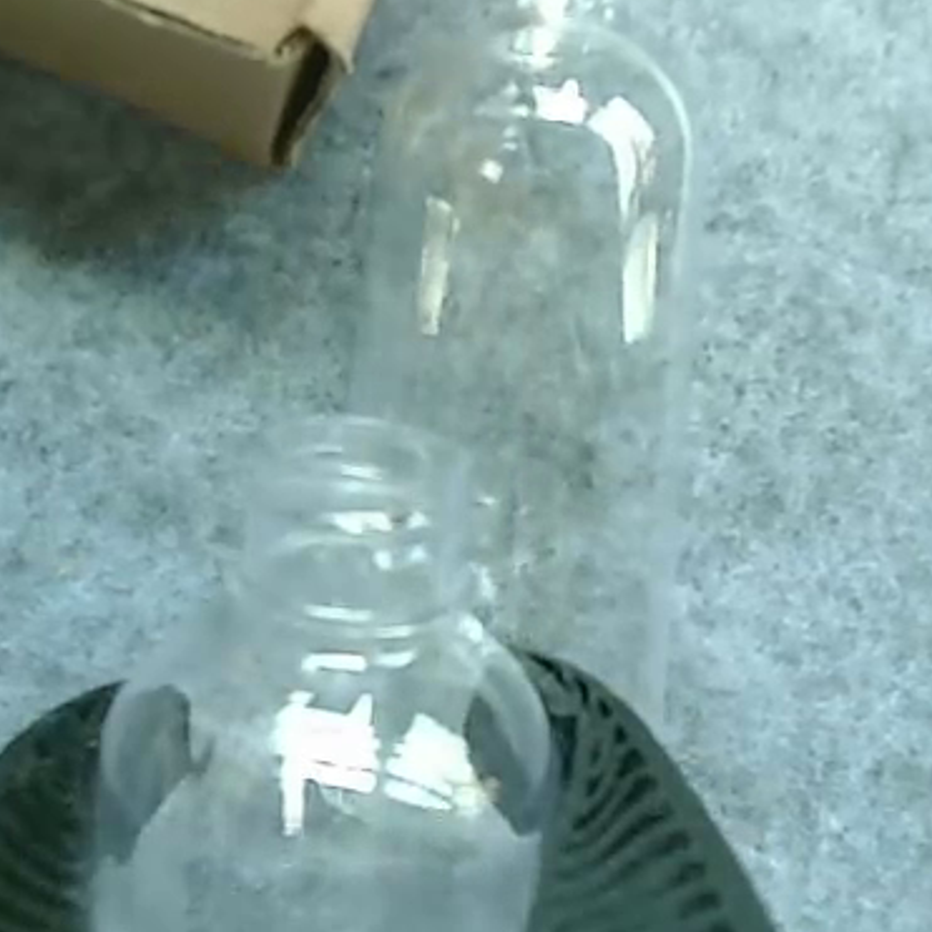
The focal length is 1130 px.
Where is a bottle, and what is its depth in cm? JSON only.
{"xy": [523, 332], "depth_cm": 15.9}
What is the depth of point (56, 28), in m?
0.126
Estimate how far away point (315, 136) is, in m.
0.154
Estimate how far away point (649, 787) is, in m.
0.102
